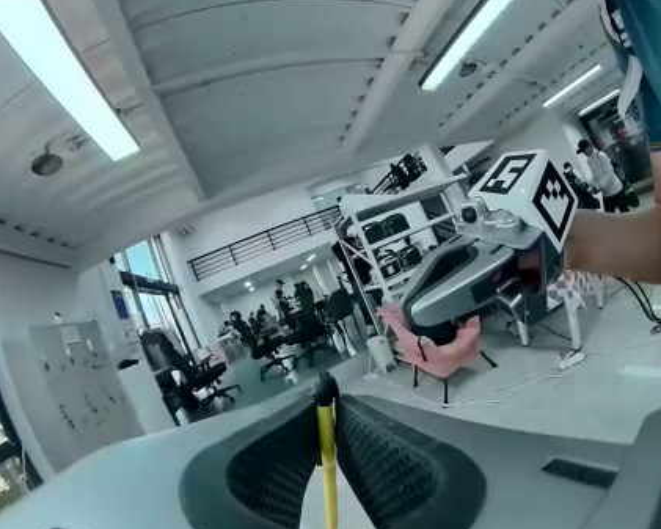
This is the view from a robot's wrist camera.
Prompt: Now determine: point column 288, row 129 or point column 162, row 342, which is farther from the camera? Reply in plain English.
Response: Point column 162, row 342 is the farther one.

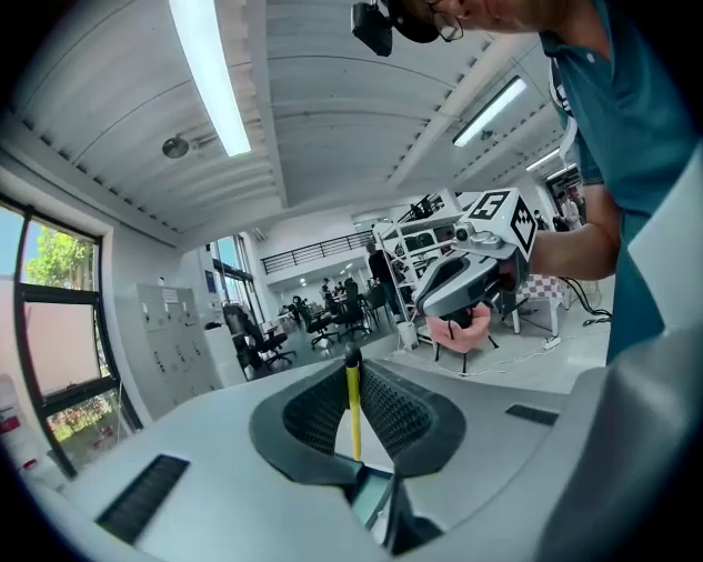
Prompt: Now determine: point column 271, row 361 or point column 206, row 198, which is farther from the camera? Reply in plain English.
Response: Point column 271, row 361 is the farther one.

